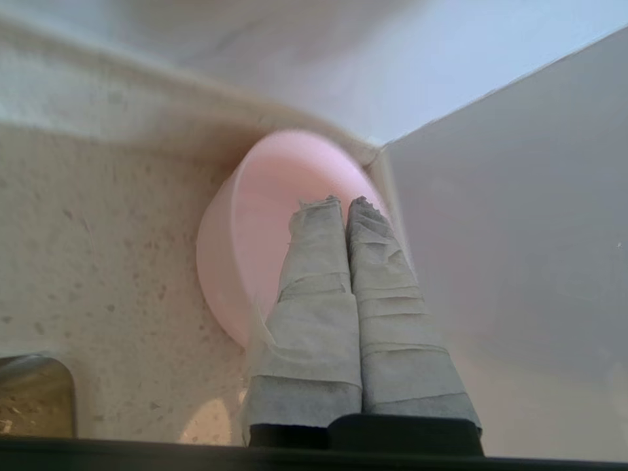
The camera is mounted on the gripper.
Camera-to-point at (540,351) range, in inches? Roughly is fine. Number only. 9
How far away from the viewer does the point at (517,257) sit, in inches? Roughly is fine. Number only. 10
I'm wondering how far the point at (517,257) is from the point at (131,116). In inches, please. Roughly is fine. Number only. 8
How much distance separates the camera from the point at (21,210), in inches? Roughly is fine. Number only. 6
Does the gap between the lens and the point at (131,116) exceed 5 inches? Yes.
